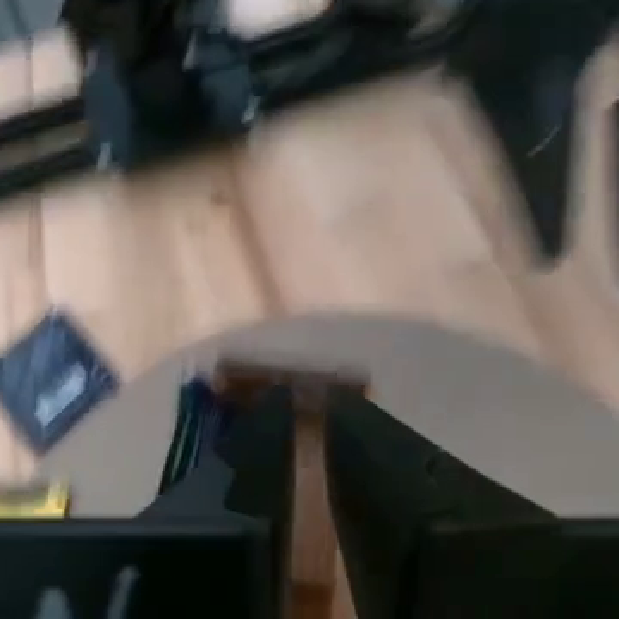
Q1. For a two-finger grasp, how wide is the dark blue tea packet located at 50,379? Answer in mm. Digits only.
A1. 60

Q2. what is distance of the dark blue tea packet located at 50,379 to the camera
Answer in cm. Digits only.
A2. 33.0

